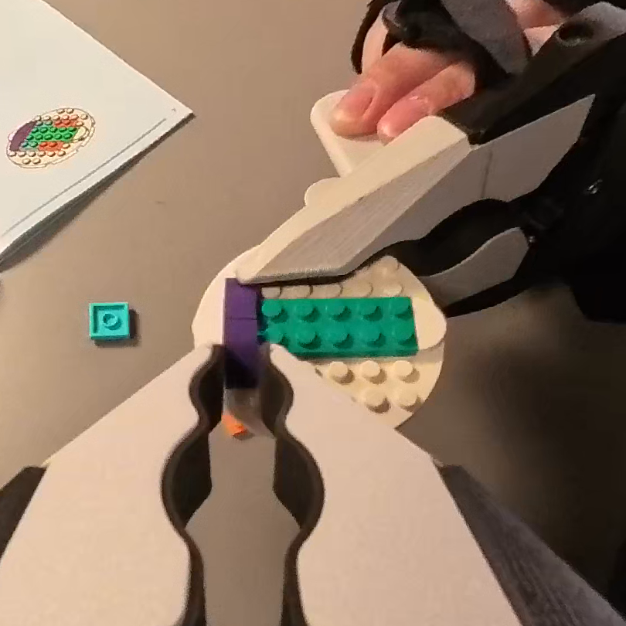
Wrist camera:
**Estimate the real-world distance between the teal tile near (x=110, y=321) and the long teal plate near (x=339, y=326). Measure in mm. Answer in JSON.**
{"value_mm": 132}

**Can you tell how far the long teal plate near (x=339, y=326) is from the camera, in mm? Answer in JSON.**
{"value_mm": 159}

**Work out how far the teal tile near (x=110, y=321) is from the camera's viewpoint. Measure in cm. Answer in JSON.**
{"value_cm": 25}

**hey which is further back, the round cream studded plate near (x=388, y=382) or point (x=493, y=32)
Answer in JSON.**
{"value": "point (x=493, y=32)"}

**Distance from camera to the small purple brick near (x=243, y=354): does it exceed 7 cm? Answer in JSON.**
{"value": true}

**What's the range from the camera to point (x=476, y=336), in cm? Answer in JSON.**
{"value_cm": 29}

